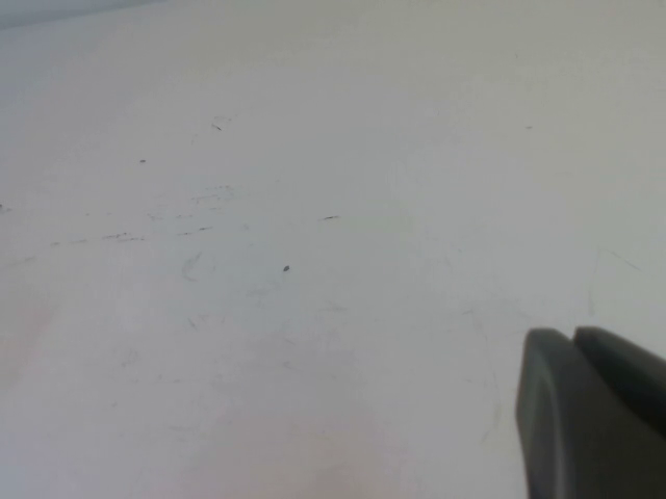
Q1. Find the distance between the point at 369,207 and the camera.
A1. 39.7 cm

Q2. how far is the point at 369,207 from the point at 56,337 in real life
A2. 19.9 cm

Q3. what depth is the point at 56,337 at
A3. 35.8 cm

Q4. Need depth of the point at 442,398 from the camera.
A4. 28.9 cm

